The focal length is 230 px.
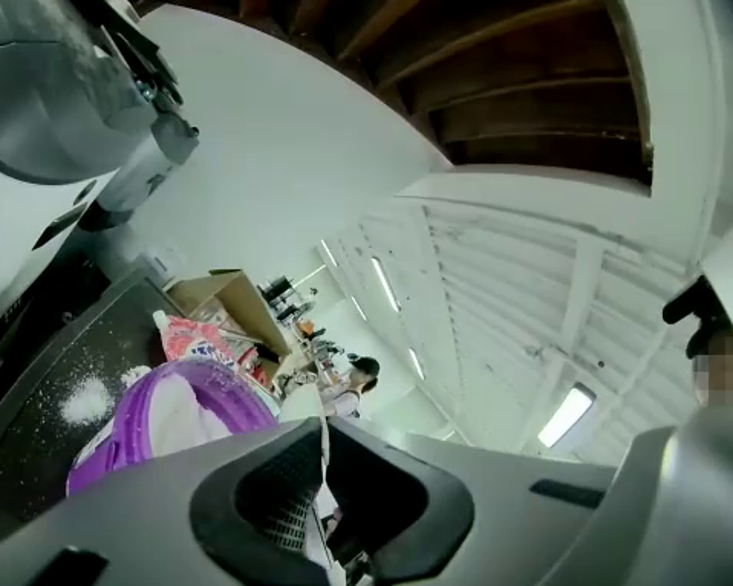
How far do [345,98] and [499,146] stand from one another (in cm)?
95.2

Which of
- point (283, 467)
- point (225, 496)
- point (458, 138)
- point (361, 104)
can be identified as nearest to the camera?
point (225, 496)

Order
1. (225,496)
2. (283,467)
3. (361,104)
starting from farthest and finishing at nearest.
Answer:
(361,104)
(283,467)
(225,496)

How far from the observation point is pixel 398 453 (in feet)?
0.234

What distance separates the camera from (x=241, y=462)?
0.057 meters

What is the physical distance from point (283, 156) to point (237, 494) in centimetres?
126.1

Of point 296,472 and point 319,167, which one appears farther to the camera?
point 319,167

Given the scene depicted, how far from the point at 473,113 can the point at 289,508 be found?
1634 millimetres

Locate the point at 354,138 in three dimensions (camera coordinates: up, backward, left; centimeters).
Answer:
(83.1, -112.6, 3.8)

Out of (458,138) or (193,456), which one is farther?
(458,138)

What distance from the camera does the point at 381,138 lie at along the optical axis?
46.98 inches

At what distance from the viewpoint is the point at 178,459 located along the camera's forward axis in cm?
4.9

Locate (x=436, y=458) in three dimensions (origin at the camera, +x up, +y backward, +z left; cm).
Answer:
(-5.4, -6.7, -2.6)

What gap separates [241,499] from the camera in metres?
0.047

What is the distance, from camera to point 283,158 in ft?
3.303

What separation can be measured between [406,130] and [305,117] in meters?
0.593

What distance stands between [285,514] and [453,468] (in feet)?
0.224

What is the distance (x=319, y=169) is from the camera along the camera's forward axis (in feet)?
3.664

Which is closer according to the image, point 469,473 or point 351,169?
point 469,473

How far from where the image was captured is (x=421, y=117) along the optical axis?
1.227 metres

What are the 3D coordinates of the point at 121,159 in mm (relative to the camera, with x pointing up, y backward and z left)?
(202, -190, 333)

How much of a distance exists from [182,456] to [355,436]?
65 mm

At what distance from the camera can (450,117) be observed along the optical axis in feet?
4.035
